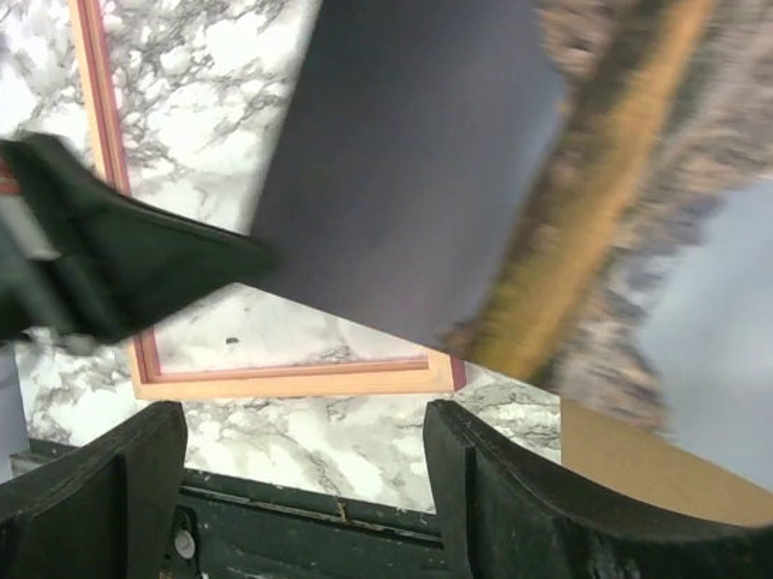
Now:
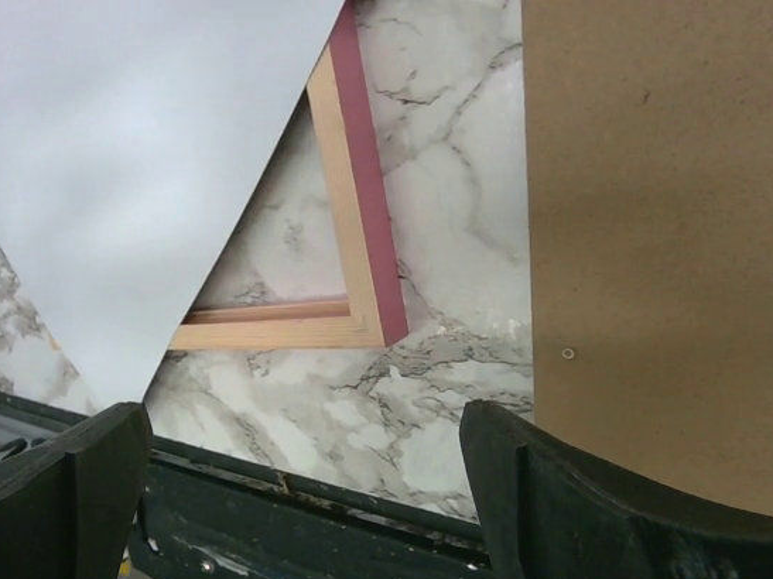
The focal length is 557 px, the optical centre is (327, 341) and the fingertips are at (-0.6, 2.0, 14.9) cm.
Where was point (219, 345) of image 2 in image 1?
[301, 393]
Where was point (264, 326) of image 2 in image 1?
[346, 378]
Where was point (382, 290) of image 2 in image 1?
[453, 351]
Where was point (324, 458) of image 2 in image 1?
[388, 484]
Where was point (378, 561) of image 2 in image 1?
[428, 570]
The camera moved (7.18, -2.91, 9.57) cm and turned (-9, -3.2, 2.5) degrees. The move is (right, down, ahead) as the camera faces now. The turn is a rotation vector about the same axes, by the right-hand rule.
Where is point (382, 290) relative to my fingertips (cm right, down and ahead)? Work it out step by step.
Same point in image 1: (453, 351)
Lens distortion: small
Without the rotation = (453, 351) rotated by (9, 3.2, -2.5) degrees = (486, 256)
Disparity in x = 486 − 382 = 104 px
Pixels from centre = 486 − 327 = 159 px
Depth = (focal length × move right − pixels from centre × move ahead) / disparity = (557 × 7.18 − 159 × 9.57) / 104 = (3999.26 − 1521.63) / 104 = 2477.63 / 104 = 23.8 cm
Right of the camera = (x − centre x) × depth / focal length = (382 − 327) × 23.8 / 557 = 2.4 cm
Down from the camera = (y − centre y) × depth / focal length = (290 − 341) × 23.8 / 557 = -2.2 cm
From the fingertips = (right, down, depth) − fingertips = (2.4, -2.2, 23.8) − (-0.6, 2.0, 14.9) = (3.0, -4.2, 8.9) cm
Would closing now pinch that exact spot? no
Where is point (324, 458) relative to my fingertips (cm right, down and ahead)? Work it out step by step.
Same point in image 1: (388, 484)
Lens distortion: small
Without the rotation = (388, 484) rotated by (9, 3.2, -2.5) degrees = (422, 391)
Disparity in x = 422 − 324 = 98 px
Pixels from centre = 422 − 327 = 95 px
Depth = (focal length × move right − pixels from centre × move ahead) / disparity = (557 × 7.18 − 95 × 9.57) / 98 = (3999.26 − 909.15) / 98 = 3090.11 / 98 = 31.5 cm
Right of the camera = (x − centre x) × depth / focal length = (324 − 327) × 31.5 / 557 = -0.2 cm
Down from the camera = (y − centre y) × depth / focal length = (458 − 341) × 31.5 / 557 = 6.6 cm
From the fingertips = (right, down, depth) − fingertips = (-0.2, 6.6, 31.5) − (-0.6, 2.0, 14.9) = (0.4, 4.6, 16.6) cm
Would closing now pinch that exact spot? no
